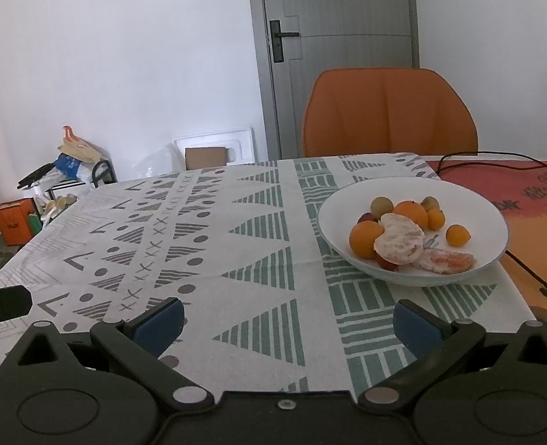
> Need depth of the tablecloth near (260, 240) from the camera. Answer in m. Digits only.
0.384
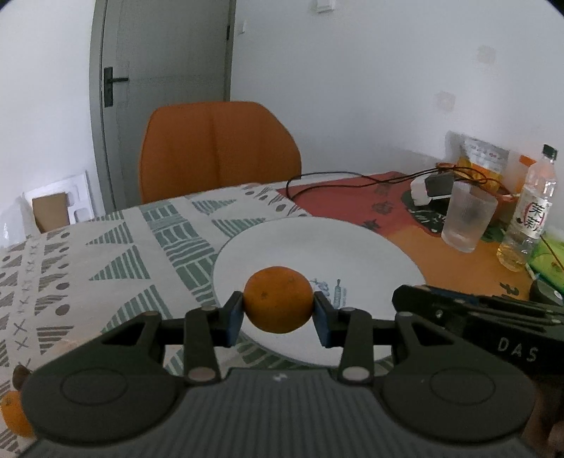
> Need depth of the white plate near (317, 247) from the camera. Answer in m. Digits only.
0.308
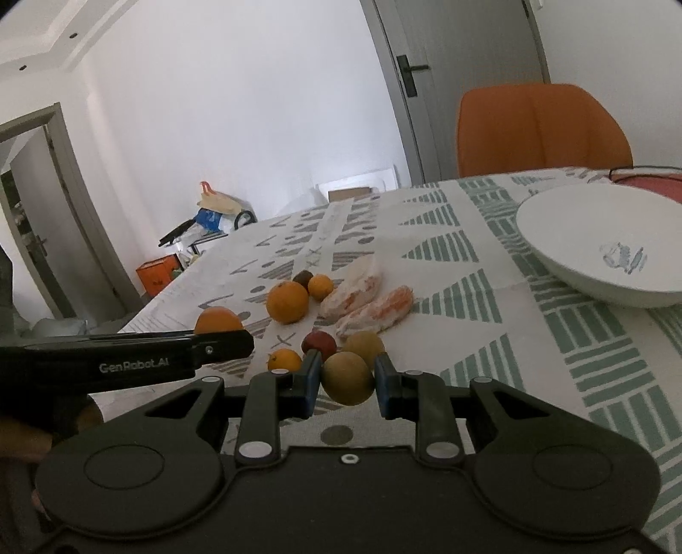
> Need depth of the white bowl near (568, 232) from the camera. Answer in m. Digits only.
0.246
